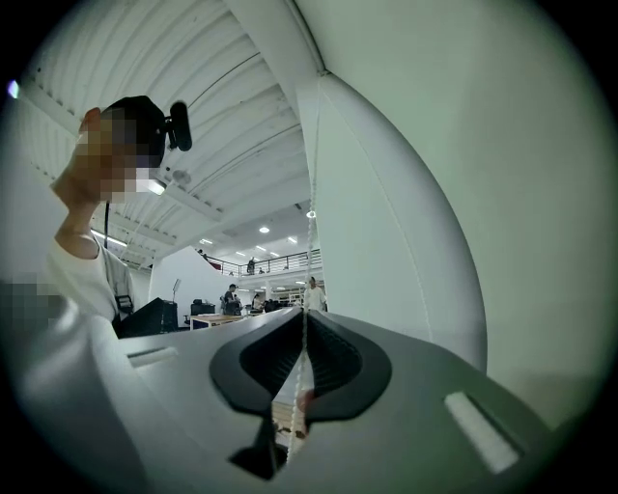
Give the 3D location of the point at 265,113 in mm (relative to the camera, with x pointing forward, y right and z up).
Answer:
(1018, -385, 1145)

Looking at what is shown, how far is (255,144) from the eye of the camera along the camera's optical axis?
4.254 ft

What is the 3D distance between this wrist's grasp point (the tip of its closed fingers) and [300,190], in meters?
1.86

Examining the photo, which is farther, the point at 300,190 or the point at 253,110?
the point at 300,190

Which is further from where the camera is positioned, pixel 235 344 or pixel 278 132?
pixel 278 132

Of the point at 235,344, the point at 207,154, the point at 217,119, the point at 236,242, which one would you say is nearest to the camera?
the point at 235,344

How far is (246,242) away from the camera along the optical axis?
14.336 feet

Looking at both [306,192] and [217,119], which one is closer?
[217,119]

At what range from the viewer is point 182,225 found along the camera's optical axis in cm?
237.9

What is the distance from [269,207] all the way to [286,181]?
1.379 ft

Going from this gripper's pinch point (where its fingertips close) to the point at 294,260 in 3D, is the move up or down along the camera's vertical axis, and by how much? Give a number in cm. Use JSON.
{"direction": "down", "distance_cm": 57.8}

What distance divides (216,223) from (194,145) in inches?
53.15

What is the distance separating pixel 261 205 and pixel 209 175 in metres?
0.80

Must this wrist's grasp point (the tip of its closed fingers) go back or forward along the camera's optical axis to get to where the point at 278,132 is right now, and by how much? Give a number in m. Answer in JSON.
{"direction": "forward", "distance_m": 1.113}

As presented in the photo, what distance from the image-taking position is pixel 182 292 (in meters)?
3.45

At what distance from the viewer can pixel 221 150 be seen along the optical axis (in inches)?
50.05

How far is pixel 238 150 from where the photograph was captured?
1325 mm

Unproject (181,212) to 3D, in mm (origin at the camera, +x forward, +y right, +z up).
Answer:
(2047, -2222, 513)

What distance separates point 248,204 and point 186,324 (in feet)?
14.23

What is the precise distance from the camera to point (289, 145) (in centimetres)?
136.5

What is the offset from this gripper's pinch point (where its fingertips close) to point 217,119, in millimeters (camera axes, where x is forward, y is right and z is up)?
(853, -816, 1172)

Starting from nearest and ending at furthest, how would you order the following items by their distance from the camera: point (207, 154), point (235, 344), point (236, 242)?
point (235, 344) < point (207, 154) < point (236, 242)

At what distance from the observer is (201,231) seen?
236.0 cm

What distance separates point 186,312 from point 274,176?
4741 millimetres

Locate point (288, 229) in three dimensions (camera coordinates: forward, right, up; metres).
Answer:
(4.161, -0.581, 0.374)

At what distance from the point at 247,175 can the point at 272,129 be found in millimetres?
681

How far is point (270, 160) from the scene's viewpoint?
4.975ft
